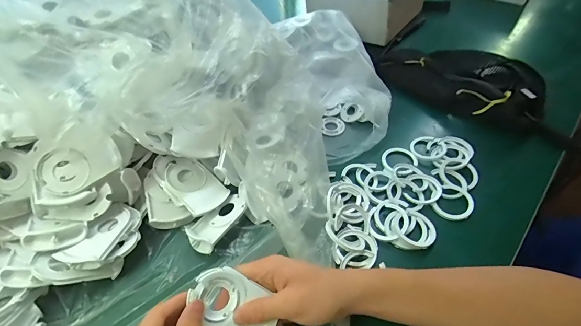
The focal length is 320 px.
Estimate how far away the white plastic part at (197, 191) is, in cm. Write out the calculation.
Endpoints: (168, 162), (217, 206)
Actual span ≈ 8.6 cm
Apparent span = √((217 - 168)² + (206 - 162)²) = 66 px
Distance = focal length · actual span / apparent span = 320 · 8.6 / 66 = 41.7 cm
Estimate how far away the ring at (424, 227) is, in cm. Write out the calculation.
Endpoints: (391, 228), (434, 228)
Actual span ≈ 5.3 cm
Apparent span = 434 - 391 = 43 px
Distance = focal length · actual span / apparent span = 320 · 5.3 / 43 = 39.4 cm
